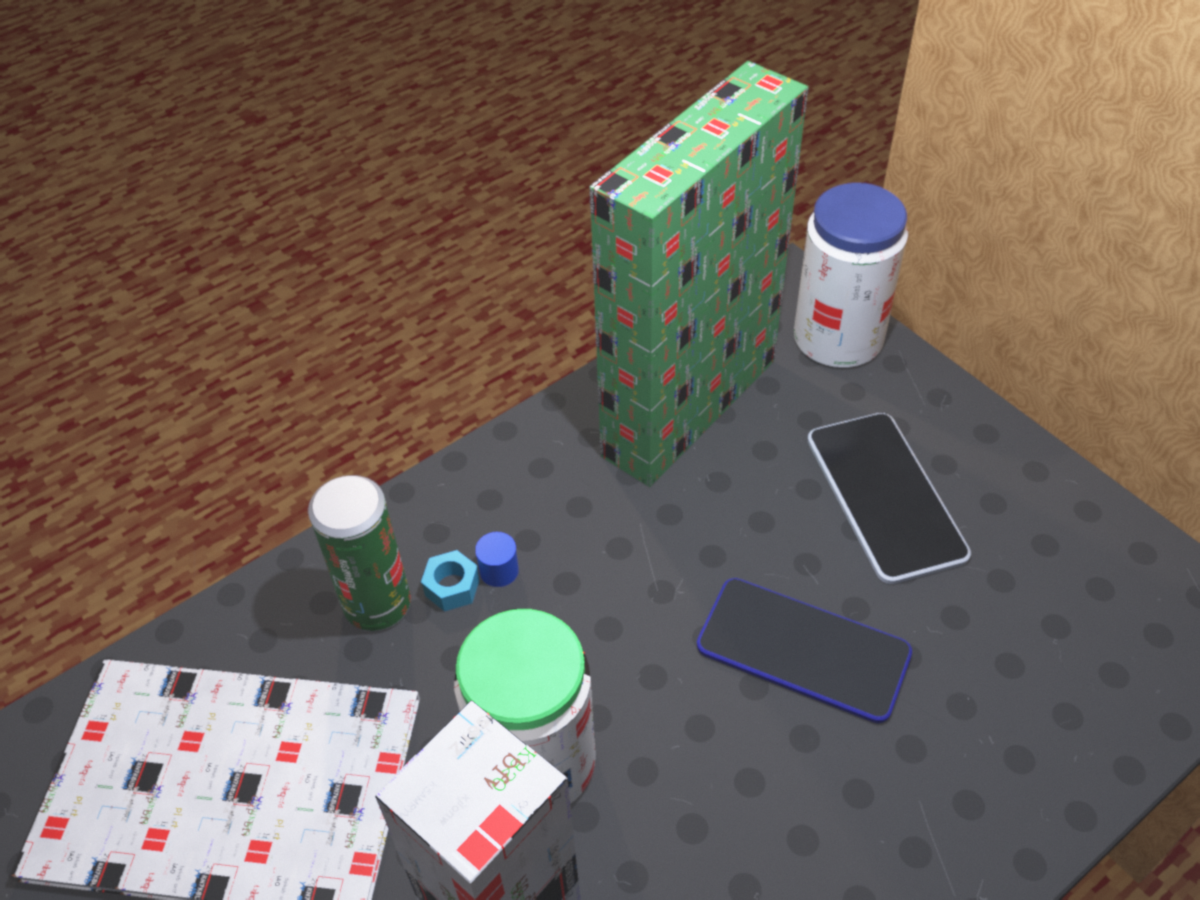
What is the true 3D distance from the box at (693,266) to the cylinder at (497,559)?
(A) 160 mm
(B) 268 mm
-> (B) 268 mm
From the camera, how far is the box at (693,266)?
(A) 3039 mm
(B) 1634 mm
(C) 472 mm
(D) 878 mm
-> (D) 878 mm
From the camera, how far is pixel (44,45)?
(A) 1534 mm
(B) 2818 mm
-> (B) 2818 mm
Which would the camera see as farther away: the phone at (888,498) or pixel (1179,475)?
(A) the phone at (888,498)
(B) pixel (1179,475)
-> (B) pixel (1179,475)
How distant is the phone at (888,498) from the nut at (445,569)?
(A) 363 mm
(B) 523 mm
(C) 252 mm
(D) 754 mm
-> (A) 363 mm
